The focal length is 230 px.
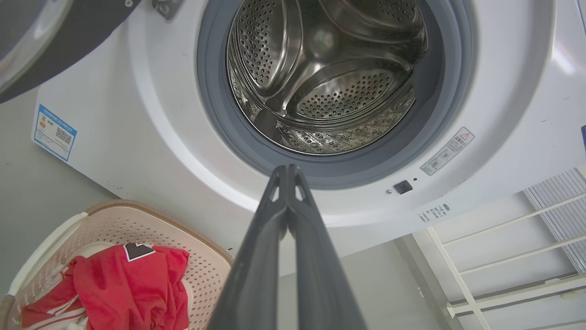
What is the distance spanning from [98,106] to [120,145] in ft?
0.239

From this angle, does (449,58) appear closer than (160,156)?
Yes

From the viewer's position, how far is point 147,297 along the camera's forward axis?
353 millimetres

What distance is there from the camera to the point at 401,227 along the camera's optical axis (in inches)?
15.83

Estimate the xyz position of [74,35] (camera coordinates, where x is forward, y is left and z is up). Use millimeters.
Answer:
(202, 206, 117)

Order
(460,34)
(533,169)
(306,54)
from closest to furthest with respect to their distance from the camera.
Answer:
(460,34) → (533,169) → (306,54)

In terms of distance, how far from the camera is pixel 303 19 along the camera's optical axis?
578 millimetres

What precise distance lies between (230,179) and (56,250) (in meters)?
0.256

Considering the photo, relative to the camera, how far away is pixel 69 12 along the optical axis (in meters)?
0.181

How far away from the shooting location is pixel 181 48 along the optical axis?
0.942ft

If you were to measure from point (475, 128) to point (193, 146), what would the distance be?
422 millimetres

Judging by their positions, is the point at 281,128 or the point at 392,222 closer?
the point at 392,222

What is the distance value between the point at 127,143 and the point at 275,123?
433 millimetres

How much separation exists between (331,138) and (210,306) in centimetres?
53.3

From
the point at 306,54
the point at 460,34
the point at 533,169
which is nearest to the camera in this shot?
the point at 460,34

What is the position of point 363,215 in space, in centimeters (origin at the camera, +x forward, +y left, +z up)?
(41.3, -13.2, -10.3)

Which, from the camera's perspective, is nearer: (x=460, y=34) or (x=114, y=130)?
(x=460, y=34)

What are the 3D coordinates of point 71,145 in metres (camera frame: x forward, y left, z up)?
(0.396, 0.402, 0.024)

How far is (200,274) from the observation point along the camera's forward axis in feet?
1.543

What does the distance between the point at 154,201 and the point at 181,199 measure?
0.229 feet

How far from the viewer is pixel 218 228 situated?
0.479 meters

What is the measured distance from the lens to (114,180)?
17.17 inches

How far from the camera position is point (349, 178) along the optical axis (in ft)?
1.235
